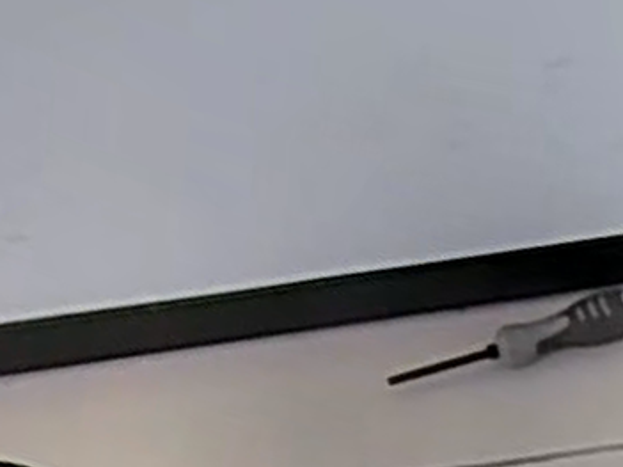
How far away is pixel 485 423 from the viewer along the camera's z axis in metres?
0.89

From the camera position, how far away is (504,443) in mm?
883

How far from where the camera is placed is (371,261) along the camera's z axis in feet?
3.11

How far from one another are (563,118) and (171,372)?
13.07 inches

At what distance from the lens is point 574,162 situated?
0.90 meters

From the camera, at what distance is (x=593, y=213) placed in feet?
2.98

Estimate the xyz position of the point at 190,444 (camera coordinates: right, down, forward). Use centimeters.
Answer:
(-8.7, 15.3, 98.8)

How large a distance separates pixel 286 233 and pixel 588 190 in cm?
21.2

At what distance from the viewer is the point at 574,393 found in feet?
2.89

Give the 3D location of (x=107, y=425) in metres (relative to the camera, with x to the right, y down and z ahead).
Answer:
(-0.150, 0.142, 1.015)

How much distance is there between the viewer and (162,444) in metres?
1.00

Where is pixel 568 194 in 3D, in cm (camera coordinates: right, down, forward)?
(17.5, -2.7, 90.7)

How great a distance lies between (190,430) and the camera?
3.240ft

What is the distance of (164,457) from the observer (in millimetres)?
1003
